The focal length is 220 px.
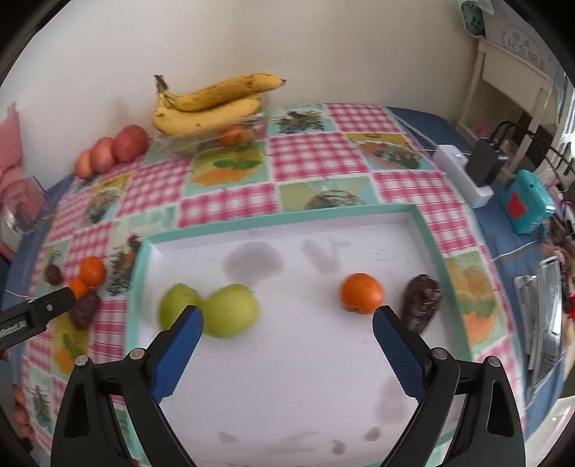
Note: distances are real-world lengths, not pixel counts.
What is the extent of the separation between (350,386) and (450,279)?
0.128 m

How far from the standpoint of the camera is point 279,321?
0.591ft

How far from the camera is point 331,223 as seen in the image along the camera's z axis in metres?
0.216

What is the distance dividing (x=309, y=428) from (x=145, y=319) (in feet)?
0.590

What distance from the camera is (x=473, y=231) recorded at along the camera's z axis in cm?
21.2

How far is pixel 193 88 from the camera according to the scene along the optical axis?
1.076 feet

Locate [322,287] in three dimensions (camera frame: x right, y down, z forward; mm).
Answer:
(33, 36, 194)

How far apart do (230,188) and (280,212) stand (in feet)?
0.244

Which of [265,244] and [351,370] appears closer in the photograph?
[351,370]

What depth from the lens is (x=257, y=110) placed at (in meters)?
0.279

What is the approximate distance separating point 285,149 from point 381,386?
1.017 feet

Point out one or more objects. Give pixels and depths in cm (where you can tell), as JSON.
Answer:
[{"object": "tablet", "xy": [546, 316]}, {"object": "white tray", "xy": [437, 252], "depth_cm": 17.5}, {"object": "teal box", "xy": [527, 205]}, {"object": "power strip", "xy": [464, 172], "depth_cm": 23.4}, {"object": "dark wrinkled fruit", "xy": [422, 302], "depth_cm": 15.0}]

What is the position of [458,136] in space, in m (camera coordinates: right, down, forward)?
(0.396, -0.255, 0.344)

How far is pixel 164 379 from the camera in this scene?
0.062 metres

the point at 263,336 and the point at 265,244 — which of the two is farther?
the point at 265,244

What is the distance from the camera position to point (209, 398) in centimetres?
14.6

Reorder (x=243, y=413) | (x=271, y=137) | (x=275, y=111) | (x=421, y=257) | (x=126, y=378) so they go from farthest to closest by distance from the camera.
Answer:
1. (x=275, y=111)
2. (x=271, y=137)
3. (x=421, y=257)
4. (x=243, y=413)
5. (x=126, y=378)

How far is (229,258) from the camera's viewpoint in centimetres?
21.4
